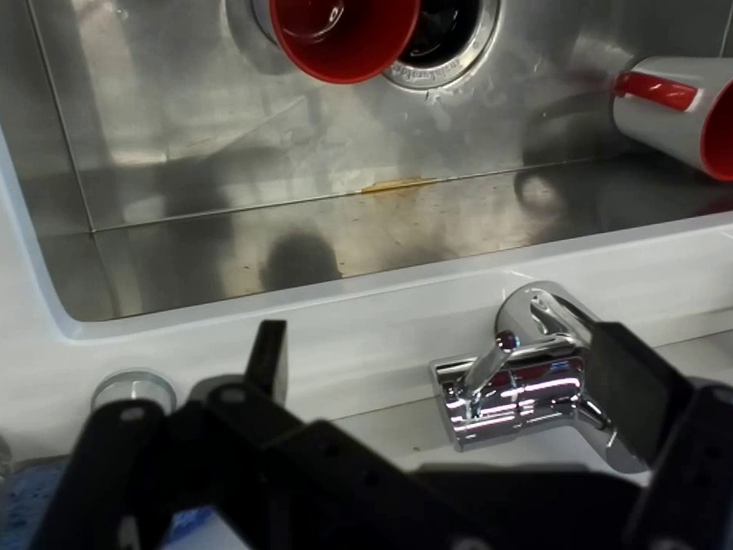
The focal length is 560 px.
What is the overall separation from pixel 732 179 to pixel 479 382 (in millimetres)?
316

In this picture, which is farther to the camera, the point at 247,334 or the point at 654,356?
the point at 247,334

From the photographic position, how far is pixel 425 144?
19.09 inches

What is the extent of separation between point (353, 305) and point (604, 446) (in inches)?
5.82

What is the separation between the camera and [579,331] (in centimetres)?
31.6

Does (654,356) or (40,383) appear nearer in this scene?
(654,356)

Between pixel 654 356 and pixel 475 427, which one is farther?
pixel 475 427

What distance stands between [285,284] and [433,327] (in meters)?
0.10

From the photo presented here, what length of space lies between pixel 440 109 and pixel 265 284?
236 mm

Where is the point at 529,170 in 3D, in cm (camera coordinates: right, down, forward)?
(14.6, -9.4, 51.7)

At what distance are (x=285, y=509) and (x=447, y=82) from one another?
0.43 m

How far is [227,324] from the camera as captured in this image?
30.5 cm

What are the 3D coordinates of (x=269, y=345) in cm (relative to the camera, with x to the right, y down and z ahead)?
(-2.4, 1.7, 13.7)

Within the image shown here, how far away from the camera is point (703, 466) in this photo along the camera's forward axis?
9.1cm

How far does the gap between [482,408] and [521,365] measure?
0.03 meters

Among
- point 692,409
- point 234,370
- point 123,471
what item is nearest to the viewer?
point 123,471

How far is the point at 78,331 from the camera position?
0.28m

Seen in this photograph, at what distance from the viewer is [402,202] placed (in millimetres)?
458

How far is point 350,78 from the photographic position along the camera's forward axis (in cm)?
33.1

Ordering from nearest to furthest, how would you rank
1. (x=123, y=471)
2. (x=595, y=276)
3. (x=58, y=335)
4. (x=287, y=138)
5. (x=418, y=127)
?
(x=123, y=471), (x=58, y=335), (x=595, y=276), (x=287, y=138), (x=418, y=127)

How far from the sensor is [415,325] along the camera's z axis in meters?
0.35

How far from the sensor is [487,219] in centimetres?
41.8

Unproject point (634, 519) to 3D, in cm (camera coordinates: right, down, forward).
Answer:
(3.5, 3.2, 7.7)
